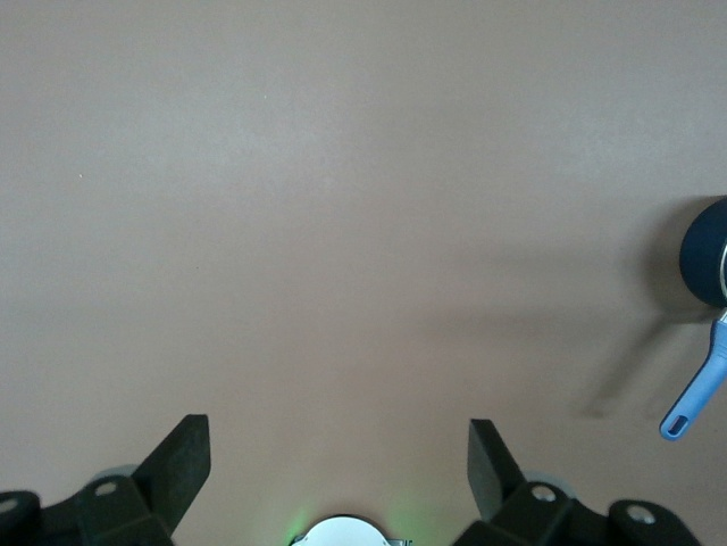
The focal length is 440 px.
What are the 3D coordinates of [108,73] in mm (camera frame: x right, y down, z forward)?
(-350, -277, 590)

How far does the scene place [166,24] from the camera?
1.887 ft

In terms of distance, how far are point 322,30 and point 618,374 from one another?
24.93 inches

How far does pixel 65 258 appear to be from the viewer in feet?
2.114

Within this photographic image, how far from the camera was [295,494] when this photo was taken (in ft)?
2.309

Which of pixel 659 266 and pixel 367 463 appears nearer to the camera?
pixel 659 266

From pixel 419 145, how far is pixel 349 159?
9.7cm

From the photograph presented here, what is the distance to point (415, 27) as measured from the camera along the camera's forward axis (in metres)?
0.562

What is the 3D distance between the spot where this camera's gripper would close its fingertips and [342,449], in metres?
0.559

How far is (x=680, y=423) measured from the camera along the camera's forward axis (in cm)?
56.2

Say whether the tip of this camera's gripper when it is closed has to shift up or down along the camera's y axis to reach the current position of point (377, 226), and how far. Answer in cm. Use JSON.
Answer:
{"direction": "up", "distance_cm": 13.3}

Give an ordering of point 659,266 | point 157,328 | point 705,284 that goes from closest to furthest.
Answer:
point 705,284 → point 659,266 → point 157,328

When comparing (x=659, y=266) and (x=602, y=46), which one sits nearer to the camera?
(x=602, y=46)

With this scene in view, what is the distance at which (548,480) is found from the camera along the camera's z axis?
0.678 m

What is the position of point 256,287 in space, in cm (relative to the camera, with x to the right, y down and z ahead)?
(-16.1, 1.4, 63.9)

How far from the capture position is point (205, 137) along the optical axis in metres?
0.601

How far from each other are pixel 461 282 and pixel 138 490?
1.817 feet

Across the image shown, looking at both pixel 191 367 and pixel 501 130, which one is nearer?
pixel 501 130

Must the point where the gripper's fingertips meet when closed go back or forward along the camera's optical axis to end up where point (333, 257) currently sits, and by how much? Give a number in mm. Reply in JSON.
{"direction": "forward", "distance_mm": 461}

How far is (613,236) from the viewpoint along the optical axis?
1.972 ft

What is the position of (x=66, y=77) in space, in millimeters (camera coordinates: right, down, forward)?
(-409, -272, 594)

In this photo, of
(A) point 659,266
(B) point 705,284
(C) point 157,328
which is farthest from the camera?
(C) point 157,328

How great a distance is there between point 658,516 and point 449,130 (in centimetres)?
55.1

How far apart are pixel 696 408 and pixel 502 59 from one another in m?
0.511

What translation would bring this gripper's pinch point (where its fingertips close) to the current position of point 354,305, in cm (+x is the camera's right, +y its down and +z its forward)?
(-0.7, -2.3, 47.3)

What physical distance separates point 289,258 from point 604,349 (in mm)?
473

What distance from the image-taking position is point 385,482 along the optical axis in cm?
69.2
